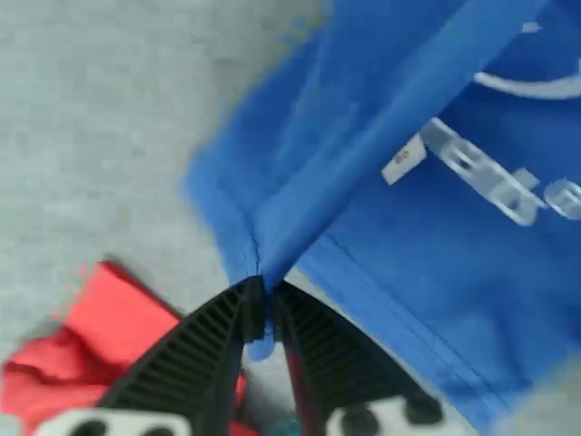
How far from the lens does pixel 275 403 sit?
0.689 feet

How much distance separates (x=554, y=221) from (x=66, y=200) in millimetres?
224

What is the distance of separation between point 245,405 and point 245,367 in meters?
0.023

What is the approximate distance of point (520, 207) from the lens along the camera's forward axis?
0.167m

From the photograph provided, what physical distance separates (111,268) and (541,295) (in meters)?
0.202

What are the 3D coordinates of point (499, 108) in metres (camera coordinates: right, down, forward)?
(0.084, -0.041, 0.161)

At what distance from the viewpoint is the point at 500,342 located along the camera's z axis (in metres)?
0.177

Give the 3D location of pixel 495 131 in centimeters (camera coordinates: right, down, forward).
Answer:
(8.4, -3.3, 16.3)

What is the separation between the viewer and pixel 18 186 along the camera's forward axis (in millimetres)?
217

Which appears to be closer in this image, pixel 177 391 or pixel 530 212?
pixel 177 391

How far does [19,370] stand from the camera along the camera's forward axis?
23.3cm

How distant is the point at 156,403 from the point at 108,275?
150 mm

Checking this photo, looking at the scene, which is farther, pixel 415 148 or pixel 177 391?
pixel 415 148

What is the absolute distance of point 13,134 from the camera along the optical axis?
0.688ft

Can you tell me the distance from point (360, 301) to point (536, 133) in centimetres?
9.9

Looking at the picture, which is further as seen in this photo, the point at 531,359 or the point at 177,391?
the point at 531,359

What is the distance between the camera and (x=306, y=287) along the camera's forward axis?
194mm

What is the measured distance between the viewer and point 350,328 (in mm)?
105

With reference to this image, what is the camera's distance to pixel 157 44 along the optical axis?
189mm

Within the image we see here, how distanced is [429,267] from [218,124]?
0.378 ft

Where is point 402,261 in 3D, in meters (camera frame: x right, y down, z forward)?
(0.053, 0.021, 0.183)
